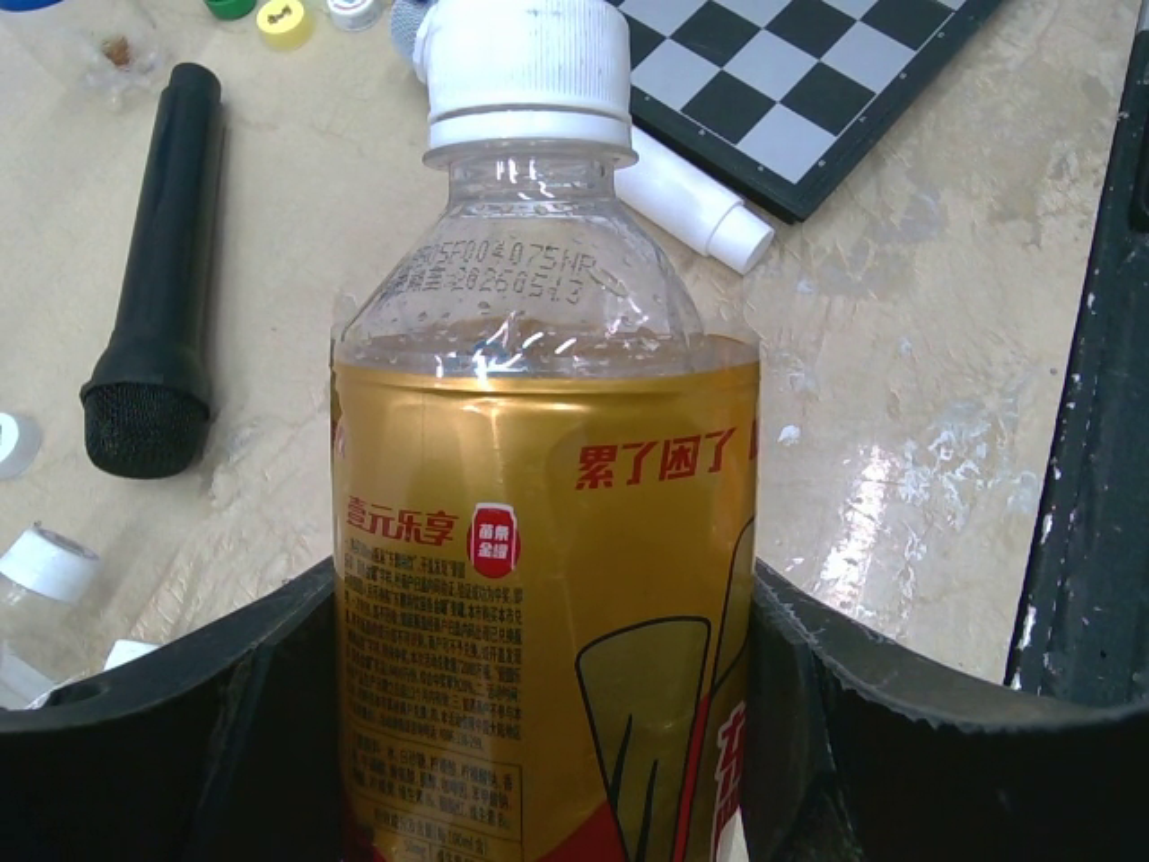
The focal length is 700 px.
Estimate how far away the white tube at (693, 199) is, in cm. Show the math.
Real size ≈ 3.1 cm
Opposite edges: (671, 232), (710, 176)
Size in the image = sqrt((710 - 671)^2 + (232 - 176)^2) = 68 px
Distance from the camera = focal length * real size / size in the image = 700 * 3.1 / 68 = 31.9 cm
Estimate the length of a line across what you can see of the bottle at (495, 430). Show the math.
Real size ≈ 5.9 cm
Opposite edges: (334, 430), (754, 430)
Size in the image = 754 - 334 = 420 px
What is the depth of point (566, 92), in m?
0.092
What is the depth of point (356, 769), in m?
0.100
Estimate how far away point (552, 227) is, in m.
0.095
